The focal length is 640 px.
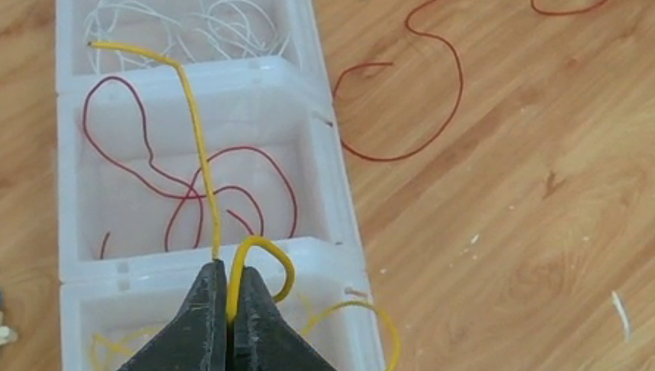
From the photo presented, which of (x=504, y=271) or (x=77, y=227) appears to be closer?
(x=77, y=227)

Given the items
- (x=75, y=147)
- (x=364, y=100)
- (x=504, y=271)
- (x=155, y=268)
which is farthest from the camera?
(x=364, y=100)

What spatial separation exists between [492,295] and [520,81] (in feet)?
0.575

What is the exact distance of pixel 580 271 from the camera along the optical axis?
46.3 cm

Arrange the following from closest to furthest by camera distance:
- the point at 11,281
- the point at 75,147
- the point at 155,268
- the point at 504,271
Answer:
the point at 155,268 < the point at 75,147 < the point at 11,281 < the point at 504,271

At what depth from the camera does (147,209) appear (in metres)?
0.431

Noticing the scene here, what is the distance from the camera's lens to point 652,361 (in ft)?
1.455

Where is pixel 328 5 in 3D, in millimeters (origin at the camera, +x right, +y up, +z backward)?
(-1, 147, -528)

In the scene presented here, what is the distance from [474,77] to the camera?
0.517m

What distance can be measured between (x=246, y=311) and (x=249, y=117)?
32.3 cm

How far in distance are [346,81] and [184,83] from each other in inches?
5.98

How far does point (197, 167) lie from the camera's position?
45.0cm

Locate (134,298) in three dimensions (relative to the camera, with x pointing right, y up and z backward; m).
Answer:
(-0.106, -0.062, -0.338)

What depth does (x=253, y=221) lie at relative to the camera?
17.30 inches

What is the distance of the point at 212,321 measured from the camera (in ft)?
0.340

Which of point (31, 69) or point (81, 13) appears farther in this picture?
point (31, 69)

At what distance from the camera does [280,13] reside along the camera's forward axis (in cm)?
47.5

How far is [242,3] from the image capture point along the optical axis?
0.507m

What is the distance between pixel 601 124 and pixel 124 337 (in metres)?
0.383

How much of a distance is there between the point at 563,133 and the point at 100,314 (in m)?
0.361

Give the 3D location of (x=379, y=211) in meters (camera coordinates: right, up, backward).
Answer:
(0.034, -0.018, -0.460)

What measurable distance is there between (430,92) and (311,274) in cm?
20.9

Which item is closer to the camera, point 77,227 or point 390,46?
point 77,227
